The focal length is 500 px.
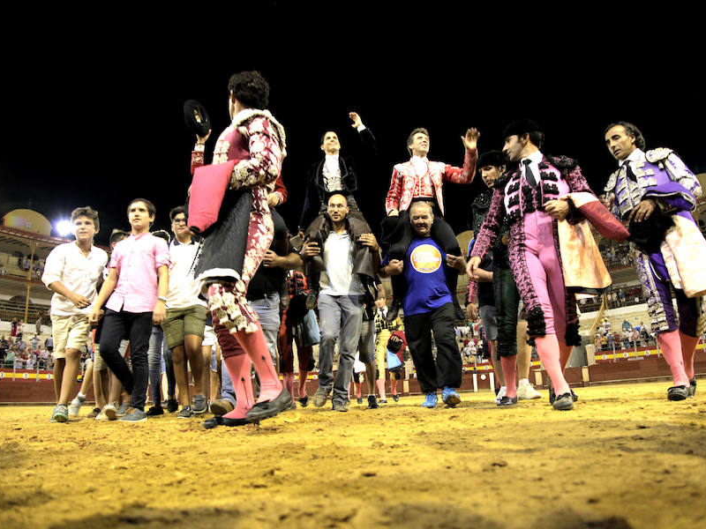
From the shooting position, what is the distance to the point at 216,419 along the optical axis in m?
3.35

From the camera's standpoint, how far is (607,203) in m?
4.74

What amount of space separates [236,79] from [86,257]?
11.1 feet

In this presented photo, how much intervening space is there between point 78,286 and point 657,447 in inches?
222

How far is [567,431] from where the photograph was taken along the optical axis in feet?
7.15

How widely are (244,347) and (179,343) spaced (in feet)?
8.14

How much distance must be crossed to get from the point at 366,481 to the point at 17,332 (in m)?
33.5

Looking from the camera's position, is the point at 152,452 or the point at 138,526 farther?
the point at 152,452

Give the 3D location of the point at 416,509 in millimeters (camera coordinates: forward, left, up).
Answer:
(1205, -151, -588)

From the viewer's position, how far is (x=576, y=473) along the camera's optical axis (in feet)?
4.69

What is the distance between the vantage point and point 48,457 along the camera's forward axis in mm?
2246

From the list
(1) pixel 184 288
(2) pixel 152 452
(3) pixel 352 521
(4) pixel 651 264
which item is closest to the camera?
(3) pixel 352 521

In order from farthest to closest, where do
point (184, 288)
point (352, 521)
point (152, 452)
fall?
1. point (184, 288)
2. point (152, 452)
3. point (352, 521)

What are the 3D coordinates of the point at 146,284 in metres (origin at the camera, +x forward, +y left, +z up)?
(5.02, 2.07, -0.20)

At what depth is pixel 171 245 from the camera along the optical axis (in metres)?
5.98

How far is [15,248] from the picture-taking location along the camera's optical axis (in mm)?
37523

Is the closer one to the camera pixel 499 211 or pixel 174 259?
pixel 499 211

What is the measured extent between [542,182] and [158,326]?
4.52 m

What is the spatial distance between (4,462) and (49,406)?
14171 millimetres

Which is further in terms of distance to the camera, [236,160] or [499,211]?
[499,211]

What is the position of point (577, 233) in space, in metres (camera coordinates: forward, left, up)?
(3.91, -1.75, 0.24)

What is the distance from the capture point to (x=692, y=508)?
111cm

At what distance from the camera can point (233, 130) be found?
335 cm
